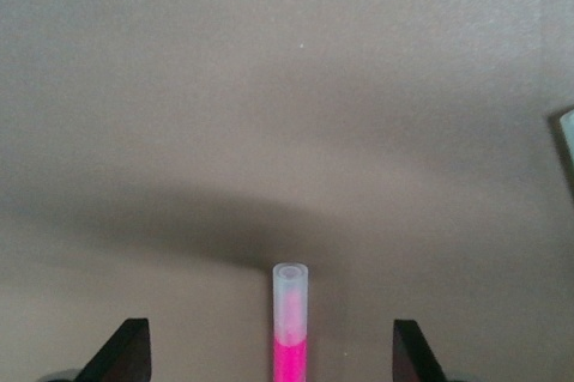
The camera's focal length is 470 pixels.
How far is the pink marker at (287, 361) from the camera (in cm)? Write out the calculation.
Actual size ≈ 1.6 cm
Edges: (272, 361), (305, 361)
Size in pixels = 305 - 272 = 33 px
Distance from the camera = focal length · actual size / size in pixels = 470 · 1.6 / 33 = 22.8 cm
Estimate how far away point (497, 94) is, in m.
0.178
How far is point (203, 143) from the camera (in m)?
0.188
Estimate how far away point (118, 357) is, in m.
0.128
